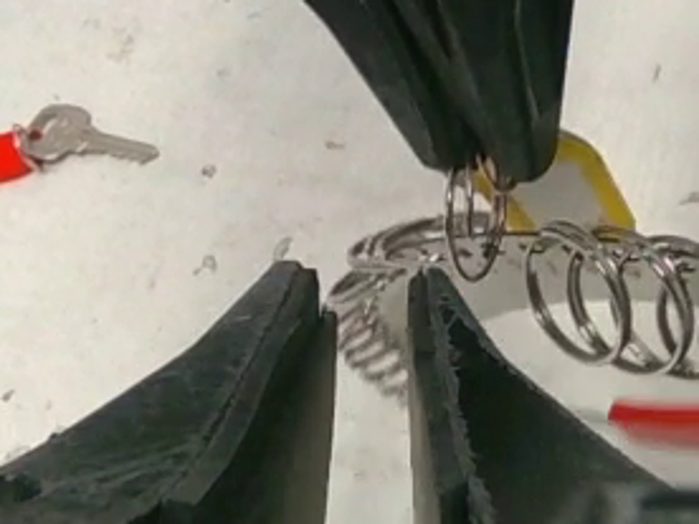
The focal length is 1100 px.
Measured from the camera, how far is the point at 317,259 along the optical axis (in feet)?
1.110

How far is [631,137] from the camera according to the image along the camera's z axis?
13.15 inches

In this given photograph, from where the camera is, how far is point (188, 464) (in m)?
0.082

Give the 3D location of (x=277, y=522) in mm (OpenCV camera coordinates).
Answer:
(-7, 24, 106)

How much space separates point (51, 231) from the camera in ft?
1.219

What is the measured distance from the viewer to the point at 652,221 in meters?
0.318

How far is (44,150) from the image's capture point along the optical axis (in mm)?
389

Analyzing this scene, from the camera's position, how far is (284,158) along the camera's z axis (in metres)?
0.364

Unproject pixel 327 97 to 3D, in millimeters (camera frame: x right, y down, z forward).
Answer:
(-7, -57, 374)

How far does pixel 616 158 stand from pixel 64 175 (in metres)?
0.188

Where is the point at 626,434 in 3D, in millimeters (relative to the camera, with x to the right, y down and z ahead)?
(72, 44, 286)

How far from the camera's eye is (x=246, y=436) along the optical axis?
0.292 ft

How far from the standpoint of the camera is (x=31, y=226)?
37.6cm
